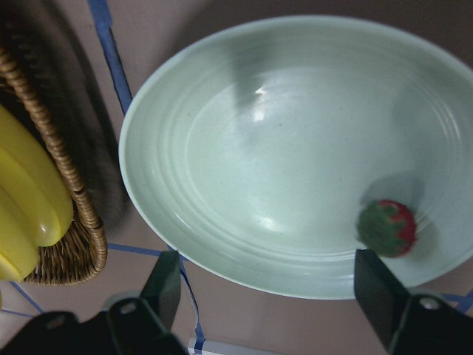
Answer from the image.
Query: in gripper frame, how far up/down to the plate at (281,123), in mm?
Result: 61 up
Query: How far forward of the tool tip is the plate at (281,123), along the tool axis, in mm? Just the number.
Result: 27
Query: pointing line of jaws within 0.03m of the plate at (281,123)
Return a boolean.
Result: False
